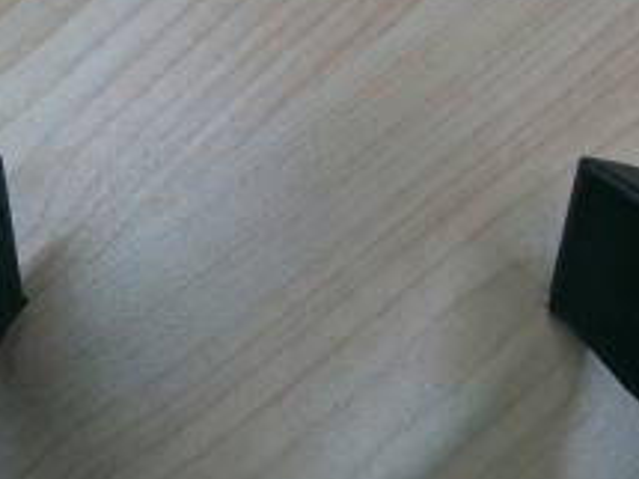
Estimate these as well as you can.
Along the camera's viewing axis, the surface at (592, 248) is 9.0 centimeters out.
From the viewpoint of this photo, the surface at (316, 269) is 10.4 centimeters away.
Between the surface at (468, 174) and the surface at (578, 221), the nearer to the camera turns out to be the surface at (578, 221).
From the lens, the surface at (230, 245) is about 10.4 centimeters away.
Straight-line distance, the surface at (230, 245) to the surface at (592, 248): 5.2 centimeters.
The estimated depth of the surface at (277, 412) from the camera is 9.6 centimeters.
